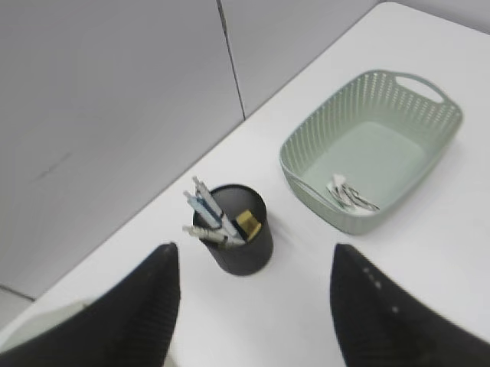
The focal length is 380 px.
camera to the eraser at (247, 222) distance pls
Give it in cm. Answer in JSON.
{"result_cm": 42.7}
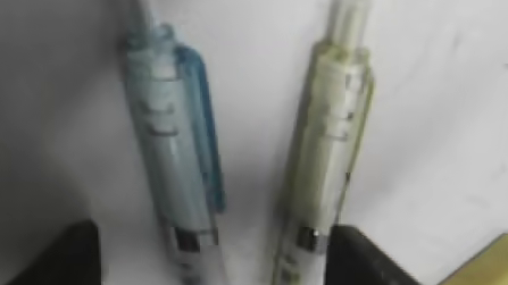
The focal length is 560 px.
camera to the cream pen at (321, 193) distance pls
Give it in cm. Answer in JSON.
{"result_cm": 12.4}
